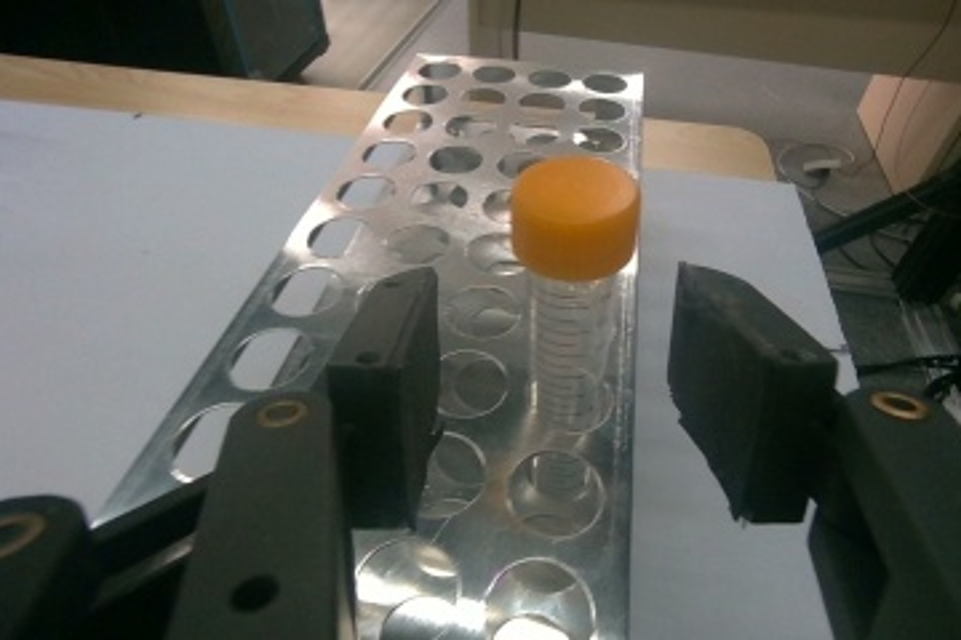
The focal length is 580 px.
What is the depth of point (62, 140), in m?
0.337
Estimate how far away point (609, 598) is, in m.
0.101
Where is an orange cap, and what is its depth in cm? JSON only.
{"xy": [575, 193], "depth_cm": 9.1}
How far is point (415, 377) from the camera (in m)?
0.083
